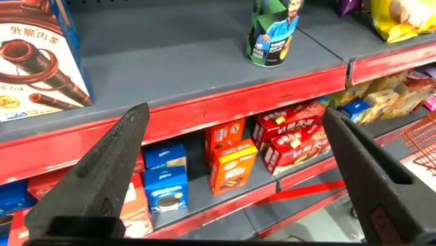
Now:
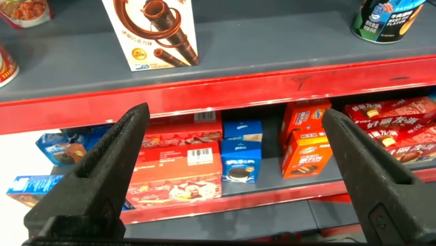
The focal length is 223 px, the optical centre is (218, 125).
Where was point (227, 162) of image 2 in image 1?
[153, 194]
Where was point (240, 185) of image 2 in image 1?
[173, 213]
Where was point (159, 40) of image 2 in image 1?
[33, 84]
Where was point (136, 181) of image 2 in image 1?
hidden
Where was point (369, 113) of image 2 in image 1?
[277, 121]
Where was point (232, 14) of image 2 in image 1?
[130, 45]
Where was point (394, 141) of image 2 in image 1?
[299, 142]
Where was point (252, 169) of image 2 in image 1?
[180, 194]
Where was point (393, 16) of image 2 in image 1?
[272, 45]
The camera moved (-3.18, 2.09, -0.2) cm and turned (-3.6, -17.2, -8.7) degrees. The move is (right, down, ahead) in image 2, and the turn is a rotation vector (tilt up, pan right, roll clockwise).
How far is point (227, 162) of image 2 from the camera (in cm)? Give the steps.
Same point in image 1: (153, 194)
Lens distortion: small
Corrected for the turn = (153, 194) rotated by (3.6, 17.2, 8.7) degrees = (214, 171)
Shift in x = 214 - 227 = -13 px
Pixels from centre = 214 - 218 = -4 px
Depth = (focal length · move right - pixels from centre · move ahead) / shift = (223 · (-3.18) - (-4) · (-0.2)) / (-13) = (-709.14 - 0.8) / (-13) = -709.94 / (-13) = 54.6 cm
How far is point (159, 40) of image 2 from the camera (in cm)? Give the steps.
Same point in image 1: (33, 84)
Lens distortion: small
Corrected for the turn = (33, 84) rotated by (3.6, 17.2, 8.7) degrees = (131, 58)
Shift in x = 131 - 159 = -28 px
Pixels from centre = 131 - 218 = -87 px
Depth = (focal length · move right - pixels from centre · move ahead) / shift = (223 · (-3.18) - (-87) · (-0.2)) / (-28) = (-709.14 - 17.4) / (-28) = -726.54 / (-28) = 25.9 cm
